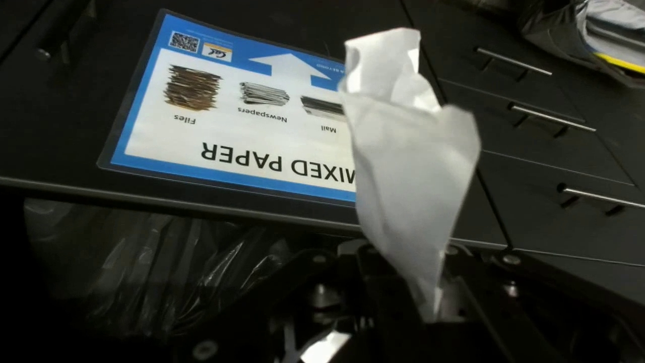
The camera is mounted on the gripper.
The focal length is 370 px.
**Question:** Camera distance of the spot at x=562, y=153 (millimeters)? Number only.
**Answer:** 520

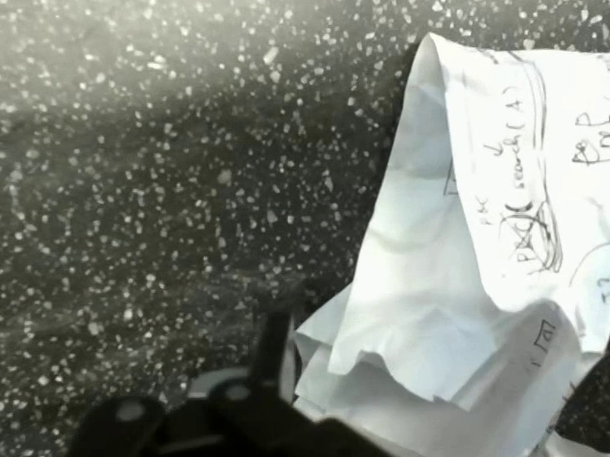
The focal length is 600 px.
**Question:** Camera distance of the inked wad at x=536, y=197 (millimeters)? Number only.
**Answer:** 159

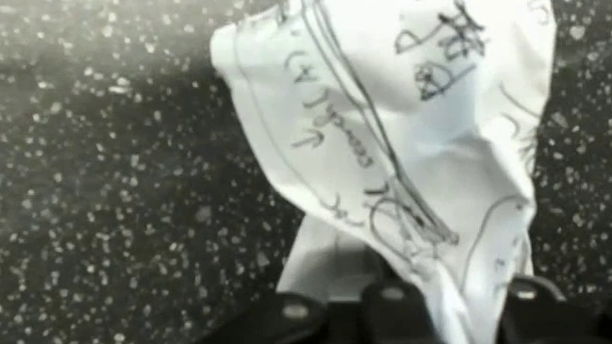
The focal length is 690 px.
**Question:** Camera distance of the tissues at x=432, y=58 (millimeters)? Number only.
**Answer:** 127

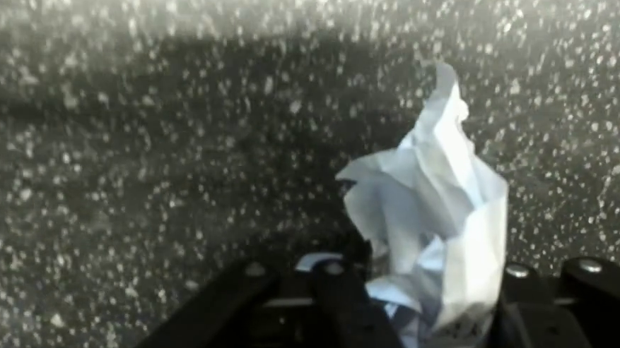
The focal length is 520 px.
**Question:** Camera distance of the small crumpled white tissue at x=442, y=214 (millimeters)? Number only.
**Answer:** 122

